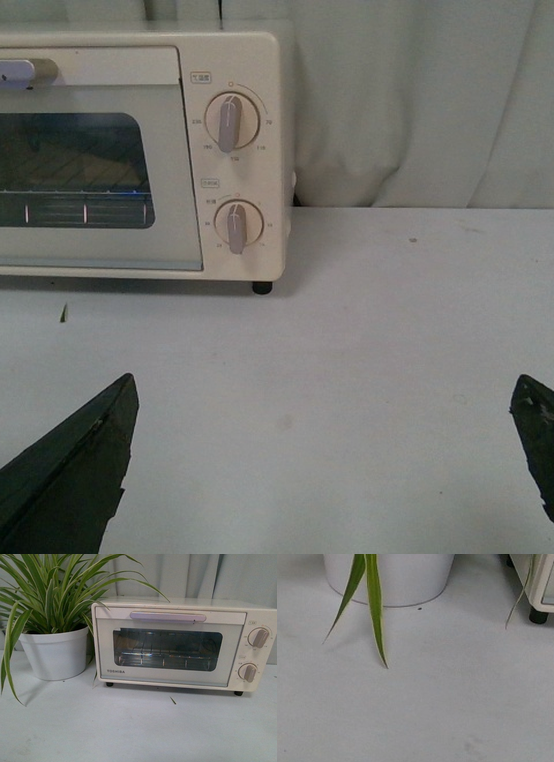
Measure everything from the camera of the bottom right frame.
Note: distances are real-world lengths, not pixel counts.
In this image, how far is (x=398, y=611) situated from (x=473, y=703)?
15.0 cm

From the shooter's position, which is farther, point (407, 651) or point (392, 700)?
point (407, 651)

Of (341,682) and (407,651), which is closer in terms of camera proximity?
(341,682)

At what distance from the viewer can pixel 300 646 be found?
1.186 ft

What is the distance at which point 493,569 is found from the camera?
0.543 meters

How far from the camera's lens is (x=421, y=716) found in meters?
0.305

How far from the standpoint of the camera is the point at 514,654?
15.13 inches

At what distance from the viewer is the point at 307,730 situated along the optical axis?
28.3 centimetres

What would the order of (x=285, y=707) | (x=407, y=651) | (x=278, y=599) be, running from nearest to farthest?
1. (x=285, y=707)
2. (x=407, y=651)
3. (x=278, y=599)

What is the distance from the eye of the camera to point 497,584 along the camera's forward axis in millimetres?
509

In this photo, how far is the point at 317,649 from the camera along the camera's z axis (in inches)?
14.20

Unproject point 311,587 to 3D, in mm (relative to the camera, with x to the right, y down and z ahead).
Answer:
(-118, -80, 458)

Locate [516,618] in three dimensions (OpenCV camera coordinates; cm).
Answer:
(10.6, -4.2, 44.1)

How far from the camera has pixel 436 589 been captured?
45.2cm

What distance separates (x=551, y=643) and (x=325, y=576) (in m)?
0.265

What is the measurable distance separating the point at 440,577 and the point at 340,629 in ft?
0.416

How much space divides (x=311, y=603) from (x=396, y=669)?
14.0cm

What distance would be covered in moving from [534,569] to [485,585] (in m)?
0.117

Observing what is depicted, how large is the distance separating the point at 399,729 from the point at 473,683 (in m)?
0.083

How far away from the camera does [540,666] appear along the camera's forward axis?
1.220 ft

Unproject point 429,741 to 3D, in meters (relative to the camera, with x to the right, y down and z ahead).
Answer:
(0.009, 0.057, 0.286)

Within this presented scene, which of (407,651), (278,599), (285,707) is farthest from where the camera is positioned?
(278,599)
